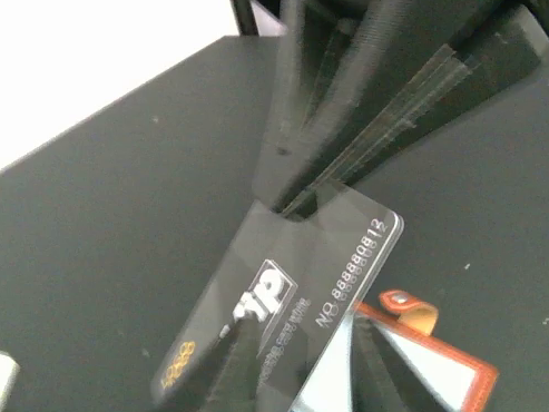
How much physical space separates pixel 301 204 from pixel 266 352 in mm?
39

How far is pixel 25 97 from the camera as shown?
0.633m

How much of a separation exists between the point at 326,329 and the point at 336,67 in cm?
7.7

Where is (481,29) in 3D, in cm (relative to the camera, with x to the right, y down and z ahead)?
(4.9, -4.2, 9.9)

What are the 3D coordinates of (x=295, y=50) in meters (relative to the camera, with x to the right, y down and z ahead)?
(0.006, -0.044, 0.121)

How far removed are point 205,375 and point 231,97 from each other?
0.587 meters

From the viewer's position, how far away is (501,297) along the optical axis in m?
0.276

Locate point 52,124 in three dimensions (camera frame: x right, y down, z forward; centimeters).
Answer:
(-33.5, -12.4, 67.4)

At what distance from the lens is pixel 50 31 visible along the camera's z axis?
0.635 m

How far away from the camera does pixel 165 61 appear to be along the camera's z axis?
79.4cm

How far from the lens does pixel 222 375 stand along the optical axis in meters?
0.067

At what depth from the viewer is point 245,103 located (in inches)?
23.42

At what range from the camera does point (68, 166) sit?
0.572m

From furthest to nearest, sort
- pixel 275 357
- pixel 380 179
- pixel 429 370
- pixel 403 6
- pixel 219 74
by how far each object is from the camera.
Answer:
1. pixel 219 74
2. pixel 380 179
3. pixel 429 370
4. pixel 275 357
5. pixel 403 6

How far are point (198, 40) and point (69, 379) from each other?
68.2 cm

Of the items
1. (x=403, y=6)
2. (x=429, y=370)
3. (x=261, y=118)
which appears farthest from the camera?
(x=261, y=118)

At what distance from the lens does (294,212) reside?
0.120 m

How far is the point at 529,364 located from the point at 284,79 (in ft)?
0.728

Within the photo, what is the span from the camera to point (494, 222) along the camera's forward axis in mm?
325

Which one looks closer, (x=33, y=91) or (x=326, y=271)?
(x=326, y=271)

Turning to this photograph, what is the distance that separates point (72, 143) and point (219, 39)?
0.373 meters

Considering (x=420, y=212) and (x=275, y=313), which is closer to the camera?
(x=275, y=313)
